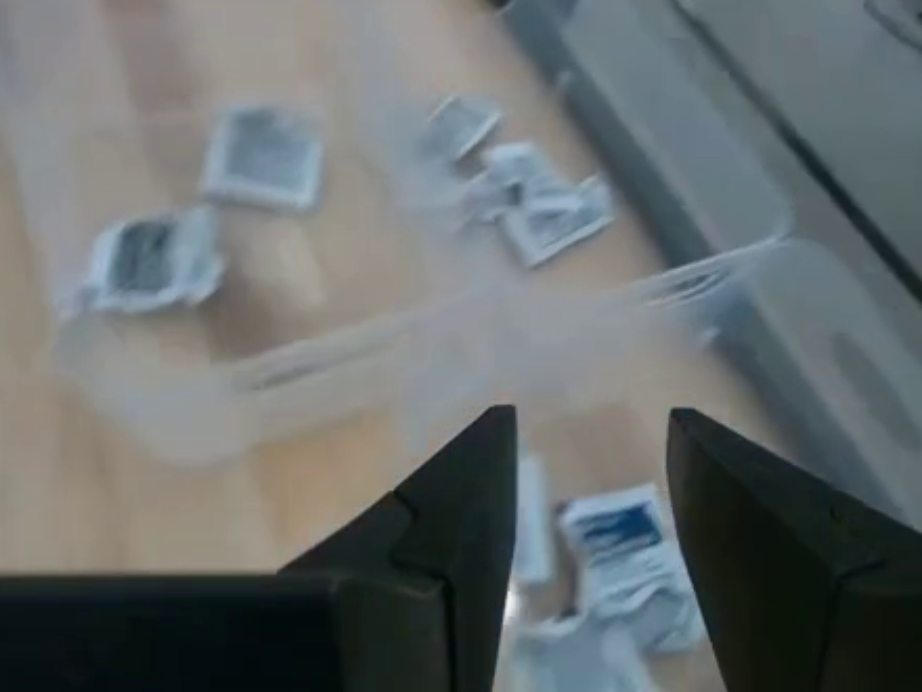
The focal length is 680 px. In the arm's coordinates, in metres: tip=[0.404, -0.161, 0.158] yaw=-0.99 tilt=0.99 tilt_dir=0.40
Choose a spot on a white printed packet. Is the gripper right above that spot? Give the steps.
White printed packet: pixel (638, 594)
Going straight down, the gripper lands at: (435, 625)
Offset right in the picture ~ 0.073 m
Offset up in the picture ~ 0.011 m
Picture right, in the arm's axes = (cos(yaw), sin(yaw)) = (cos(-0.99), sin(-0.99)) = (0.549, -0.836)
Picture up, in the arm's axes = (-sin(yaw), cos(yaw)) = (0.836, 0.549)
Move = offset right * picture right + offset up * picture up = 0.073 * (0.549, -0.836) + 0.011 * (0.836, 0.549) = (0.049, -0.055) m
Target = tip + move = (0.404, -0.161) + (0.049, -0.055) = (0.453, -0.216) m
Length of the move = sqrt(0.049**2 + (-0.055)**2) = 0.074 m
Lined up (within 0.02 m)? 0.074 >= 0.02, so no
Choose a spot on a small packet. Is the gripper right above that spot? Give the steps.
Small packet: pixel (265, 156)
Going straight down, the gripper lands at: (435, 625)
Offset right in the picture ~ -0.100 m
Offset up in the picture ~ 0.200 m
Picture right, in the arm's axes = (cos(yaw), sin(yaw)) = (cos(-0.99), sin(-0.99)) = (0.549, -0.836)
Picture up, in the arm's axes = (-sin(yaw), cos(yaw)) = (0.836, 0.549)
Move = offset right * picture right + offset up * picture up = -0.100 * (0.549, -0.836) + 0.200 * (0.836, 0.549) = (0.112, 0.193) m
Target = tip + move = (0.404, -0.161) + (0.112, 0.193) = (0.516, 0.032) m
Length of the move = sqrt(0.112**2 + 0.193**2) = 0.223 m
Lined up (within 0.02 m)? 0.223 >= 0.02, so no
